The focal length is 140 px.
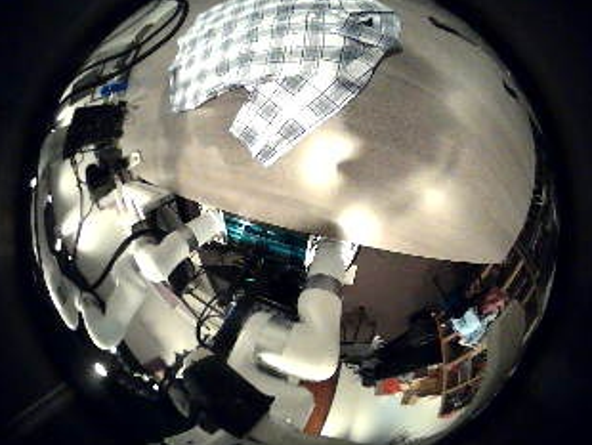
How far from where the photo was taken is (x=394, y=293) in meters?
1.306

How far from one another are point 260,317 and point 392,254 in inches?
51.34

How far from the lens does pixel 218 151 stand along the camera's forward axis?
11.31 inches

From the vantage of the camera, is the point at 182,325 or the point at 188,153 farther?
the point at 182,325

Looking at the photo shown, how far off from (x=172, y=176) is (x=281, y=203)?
415 millimetres

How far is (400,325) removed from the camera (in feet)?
5.038

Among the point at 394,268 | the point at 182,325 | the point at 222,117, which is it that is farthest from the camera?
the point at 182,325

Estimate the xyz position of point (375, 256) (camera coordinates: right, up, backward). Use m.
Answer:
(0.721, -0.313, -1.197)

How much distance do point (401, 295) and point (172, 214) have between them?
99.32 inches

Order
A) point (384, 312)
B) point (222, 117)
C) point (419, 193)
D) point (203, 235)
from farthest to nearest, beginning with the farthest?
point (384, 312), point (203, 235), point (222, 117), point (419, 193)

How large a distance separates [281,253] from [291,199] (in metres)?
0.262

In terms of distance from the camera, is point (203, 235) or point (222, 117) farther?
point (203, 235)

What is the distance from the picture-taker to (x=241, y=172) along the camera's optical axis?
29.6 cm

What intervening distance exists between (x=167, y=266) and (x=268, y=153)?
40.9cm

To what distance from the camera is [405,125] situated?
0.532 feet

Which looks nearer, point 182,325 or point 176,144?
point 176,144

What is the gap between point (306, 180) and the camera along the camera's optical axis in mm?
261

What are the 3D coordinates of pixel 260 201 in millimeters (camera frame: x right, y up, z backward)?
(-79, 47, -316)

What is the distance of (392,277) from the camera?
48.39 inches

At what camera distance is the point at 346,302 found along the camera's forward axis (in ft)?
5.230

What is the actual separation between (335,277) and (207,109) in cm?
48.8

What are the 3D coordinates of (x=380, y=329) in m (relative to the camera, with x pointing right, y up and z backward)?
(1.313, -1.642, -1.686)

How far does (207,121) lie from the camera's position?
256 millimetres
